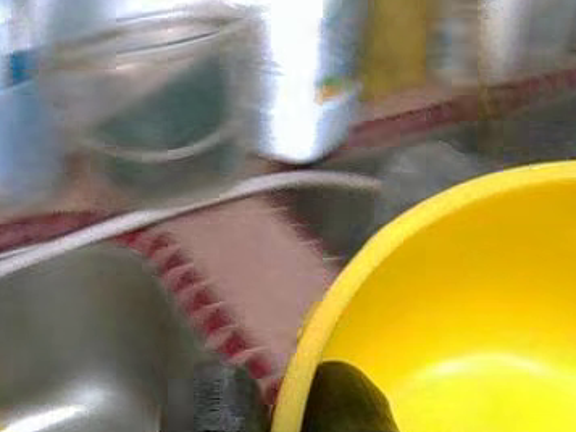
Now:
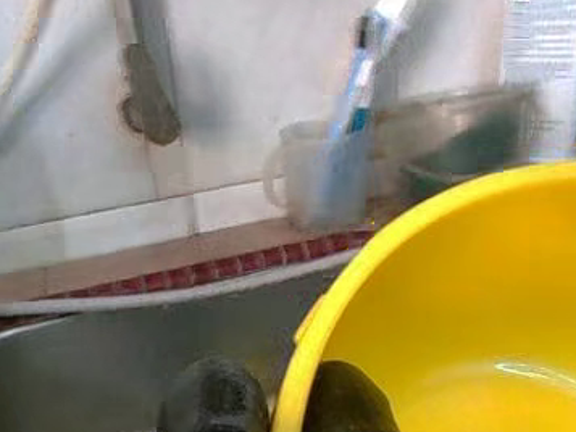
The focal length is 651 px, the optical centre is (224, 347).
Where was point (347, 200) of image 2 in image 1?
[29, 172]
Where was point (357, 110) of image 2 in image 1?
[16, 54]
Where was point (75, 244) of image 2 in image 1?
out of view
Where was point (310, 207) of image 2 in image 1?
out of view
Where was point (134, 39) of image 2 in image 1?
out of view
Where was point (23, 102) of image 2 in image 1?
out of view
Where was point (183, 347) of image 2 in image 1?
out of view
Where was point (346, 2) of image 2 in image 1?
out of view
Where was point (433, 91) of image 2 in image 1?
[150, 6]
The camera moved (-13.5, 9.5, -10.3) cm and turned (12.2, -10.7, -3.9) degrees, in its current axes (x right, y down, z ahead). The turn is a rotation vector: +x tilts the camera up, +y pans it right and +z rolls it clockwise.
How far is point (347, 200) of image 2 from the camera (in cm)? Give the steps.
Match in image 1: (29, 172)
Lens distortion: small
With the camera's turn undone = (29, 172) rotated by (-12.2, 10.7, 3.9) degrees = (167, 311)
Parallax in x = 167 - 347 = -180 px
Pixels from centre = 167 - 224 = -57 px
Depth = (focal length · move right - pixels from centre · move ahead) / parallax = (651 · (-13.5) - (-57) · (-10.3)) / (-180) = (-8788.5 - 587.1) / (-180) = -9375.6 / (-180) = 52.1 cm
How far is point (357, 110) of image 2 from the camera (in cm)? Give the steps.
Match in image 1: (16, 54)
Lens distortion: small
With the camera's turn undone = (16, 54) rotated by (-12.2, 10.7, 3.9) degrees = (167, 208)
Parallax in x = 167 - 357 = -190 px
Pixels from centre = 167 - 224 = -57 px
Depth = (focal length · move right - pixels from centre · move ahead) / parallax = (651 · (-13.5) - (-57) · (-10.3)) / (-190) = (-8788.5 - 587.1) / (-190) = -9375.6 / (-190) = 49.3 cm
